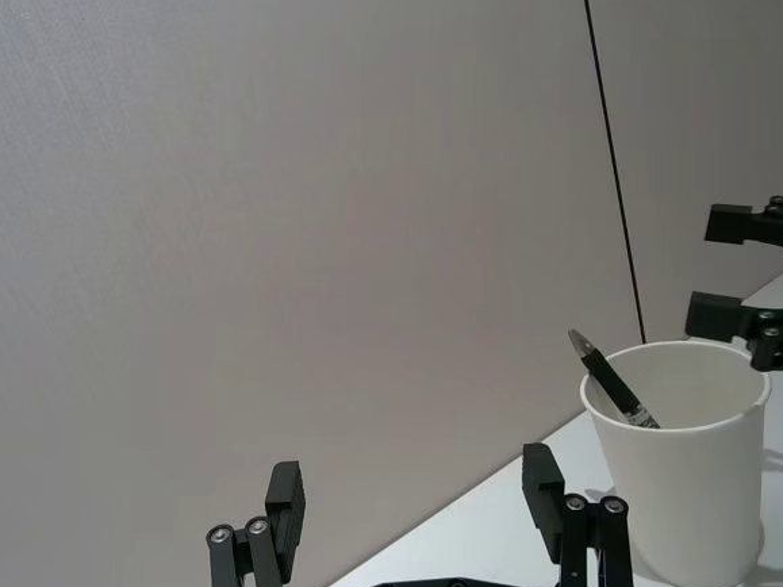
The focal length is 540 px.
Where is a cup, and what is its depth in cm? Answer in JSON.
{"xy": [682, 472], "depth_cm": 25.2}
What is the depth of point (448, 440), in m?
0.404
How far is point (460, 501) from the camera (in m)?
0.407
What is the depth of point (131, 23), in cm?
27.3
